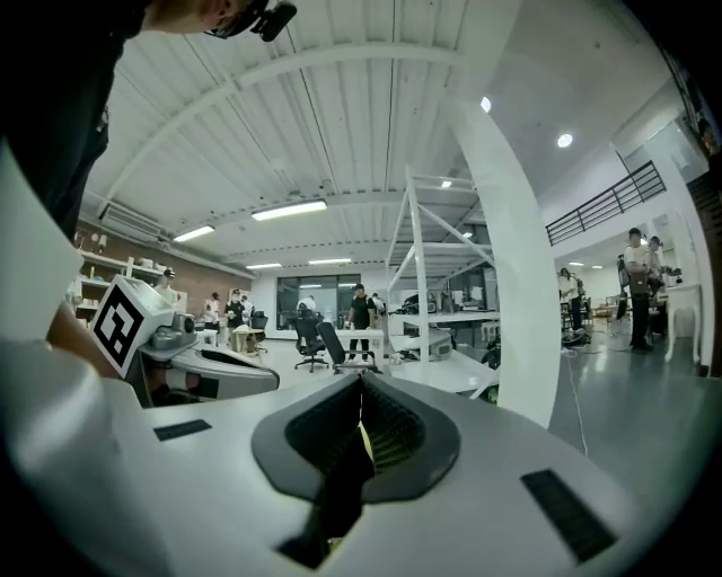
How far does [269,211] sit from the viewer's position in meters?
2.294

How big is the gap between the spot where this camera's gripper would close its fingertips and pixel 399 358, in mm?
1461

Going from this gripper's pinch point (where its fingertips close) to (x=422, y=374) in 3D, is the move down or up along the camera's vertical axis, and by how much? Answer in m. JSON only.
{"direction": "down", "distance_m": 0.387}

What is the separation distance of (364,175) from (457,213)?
150.5 cm

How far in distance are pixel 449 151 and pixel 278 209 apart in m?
2.446

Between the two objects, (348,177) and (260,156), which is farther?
(348,177)

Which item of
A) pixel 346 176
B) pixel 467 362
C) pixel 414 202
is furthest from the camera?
pixel 346 176

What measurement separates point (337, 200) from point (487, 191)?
2.259m

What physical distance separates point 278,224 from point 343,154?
2.261 metres

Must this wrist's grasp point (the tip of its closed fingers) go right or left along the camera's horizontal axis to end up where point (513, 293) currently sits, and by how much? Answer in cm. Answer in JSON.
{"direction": "right", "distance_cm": 76.4}

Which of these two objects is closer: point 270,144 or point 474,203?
point 474,203

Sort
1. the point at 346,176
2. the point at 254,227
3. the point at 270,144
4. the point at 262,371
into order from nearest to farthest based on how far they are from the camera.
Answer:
the point at 262,371 → the point at 270,144 → the point at 346,176 → the point at 254,227

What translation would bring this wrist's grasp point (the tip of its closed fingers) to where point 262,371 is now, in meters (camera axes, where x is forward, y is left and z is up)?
(0.040, 0.088, -0.027)

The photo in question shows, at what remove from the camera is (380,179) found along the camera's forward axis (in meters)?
2.234

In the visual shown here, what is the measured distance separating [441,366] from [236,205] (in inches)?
150.41

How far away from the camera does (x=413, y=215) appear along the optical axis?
93.7 cm

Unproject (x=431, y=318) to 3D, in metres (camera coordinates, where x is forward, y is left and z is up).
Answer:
(0.850, -0.380, -0.148)

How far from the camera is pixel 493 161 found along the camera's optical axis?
0.685 meters

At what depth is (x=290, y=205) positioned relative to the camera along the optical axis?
2.231m

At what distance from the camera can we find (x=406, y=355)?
1420mm

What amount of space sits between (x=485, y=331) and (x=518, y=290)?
3383 mm

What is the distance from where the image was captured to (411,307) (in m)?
1.957

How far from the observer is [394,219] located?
3.372 m

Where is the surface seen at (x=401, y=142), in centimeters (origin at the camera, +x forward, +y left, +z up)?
(157.9, -48.5, 169.8)

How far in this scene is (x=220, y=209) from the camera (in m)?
2.533

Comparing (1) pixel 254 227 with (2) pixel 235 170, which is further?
(1) pixel 254 227

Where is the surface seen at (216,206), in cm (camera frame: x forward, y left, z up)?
(244.6, 264.6, 155.0)
